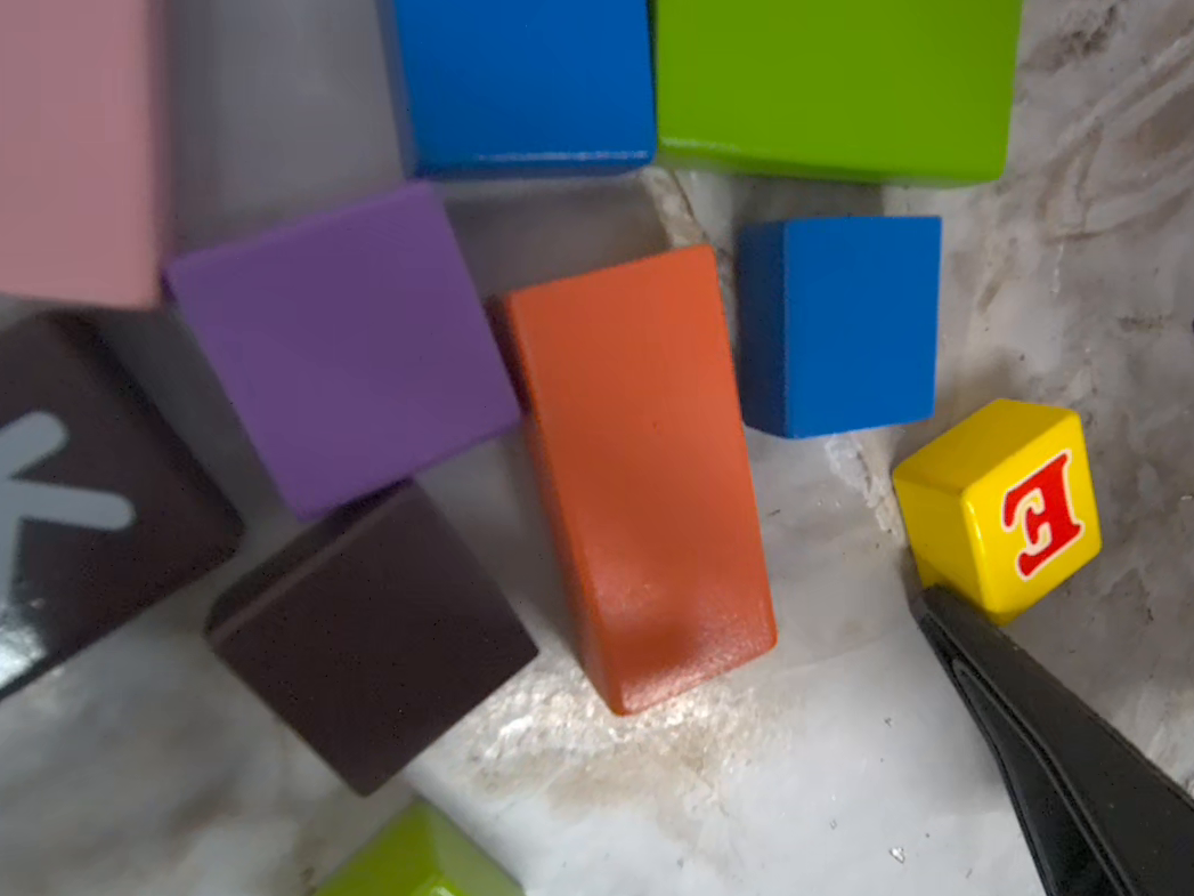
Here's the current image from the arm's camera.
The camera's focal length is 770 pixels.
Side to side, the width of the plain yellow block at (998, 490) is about 3.4 centimeters.
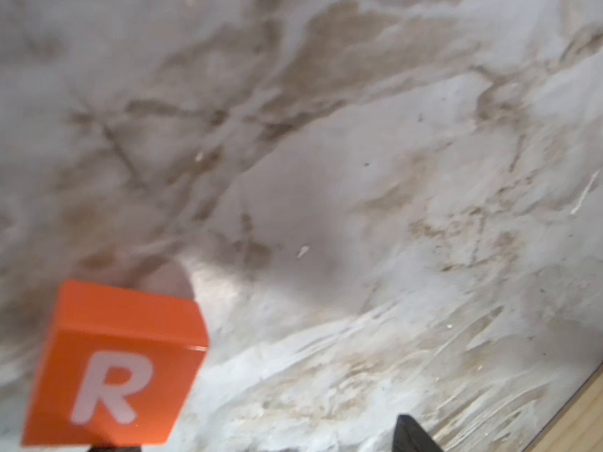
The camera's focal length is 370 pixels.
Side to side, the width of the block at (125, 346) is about 2.9 centimeters.
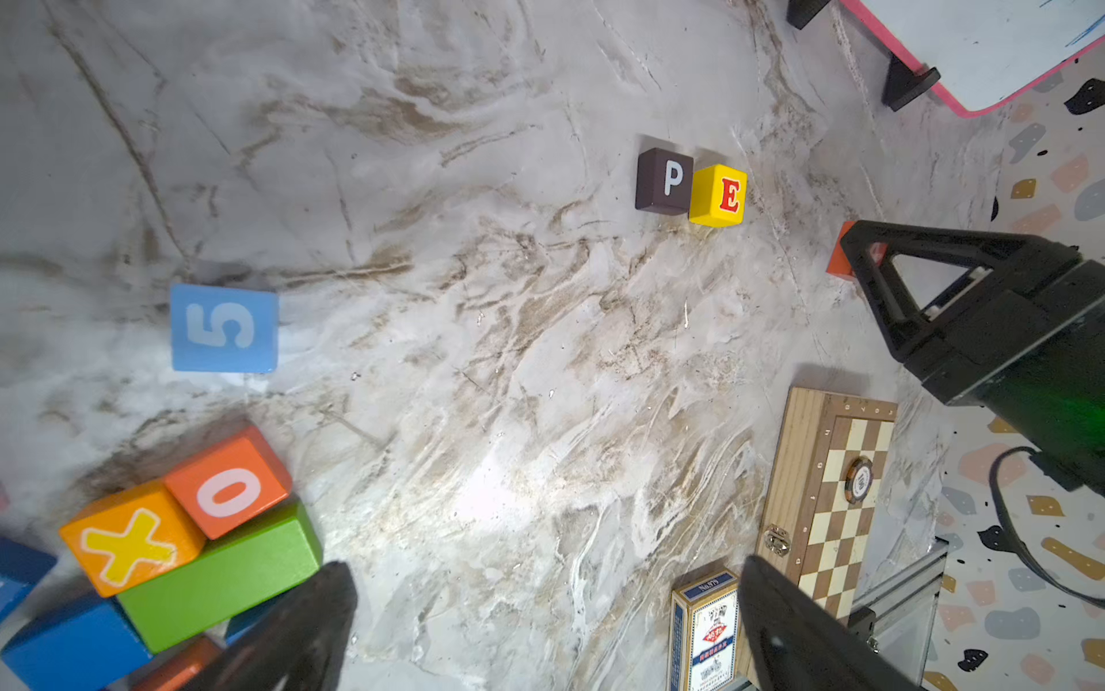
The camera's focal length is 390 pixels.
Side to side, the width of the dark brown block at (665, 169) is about 3.3 centimeters.
